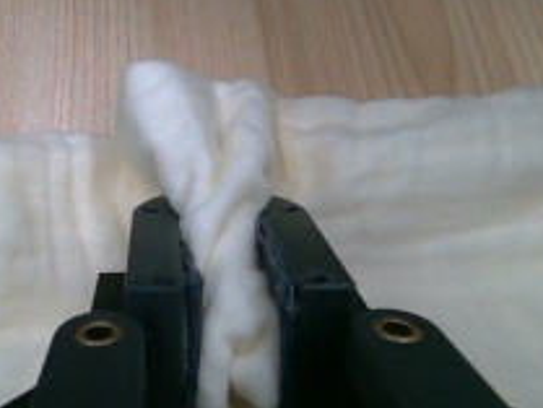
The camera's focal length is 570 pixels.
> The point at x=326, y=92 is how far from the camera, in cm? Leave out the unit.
13.6
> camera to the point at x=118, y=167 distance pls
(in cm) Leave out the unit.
10.3
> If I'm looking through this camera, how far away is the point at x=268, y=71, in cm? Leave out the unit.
13.7
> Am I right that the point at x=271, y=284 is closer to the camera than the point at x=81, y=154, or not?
Yes.
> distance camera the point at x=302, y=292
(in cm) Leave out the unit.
7.0
